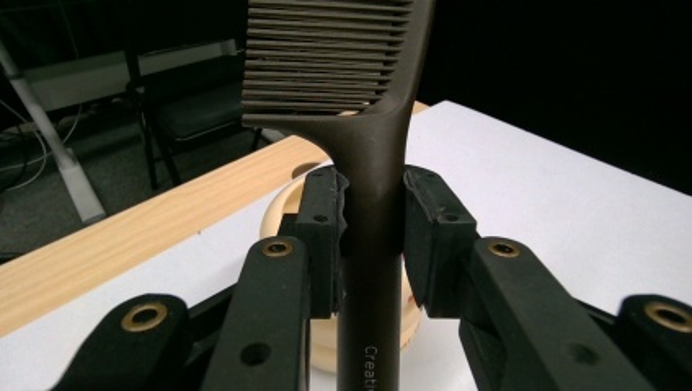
Estimate the real-world distance between the surface at (70,35) and the surface at (425,206).
A. 112 cm B. 173 cm
-> B.
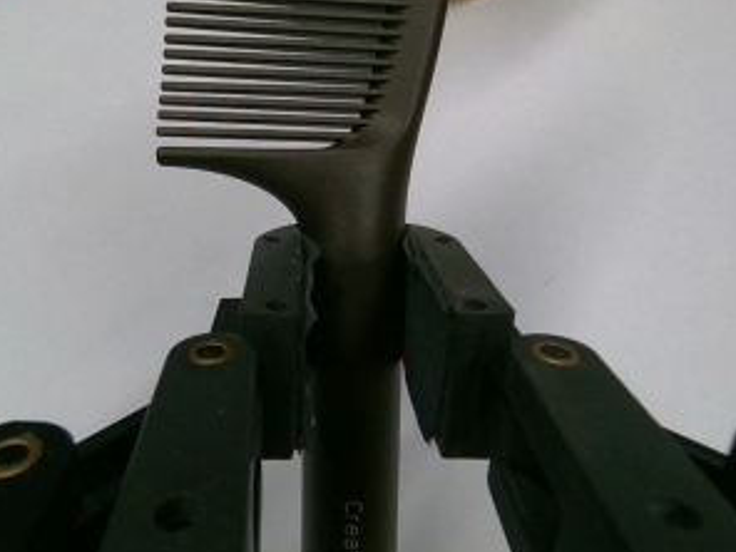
Estimate the real-world distance between the surface at (528,195) and the surface at (575,463).
A. 9 cm B. 15 cm
-> B.
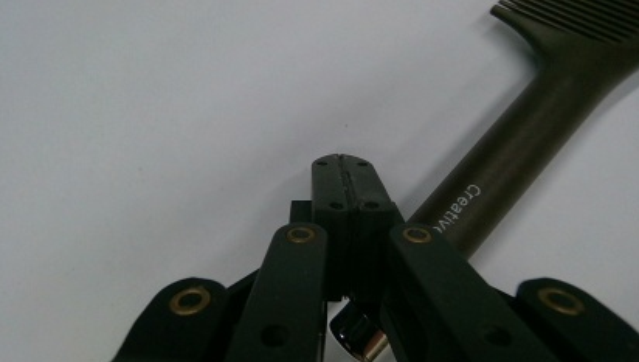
Estimate the real-world distance between the surface at (205,176) and the surface at (318,193).
A. 2 cm B. 5 cm C. 3 cm
-> B.
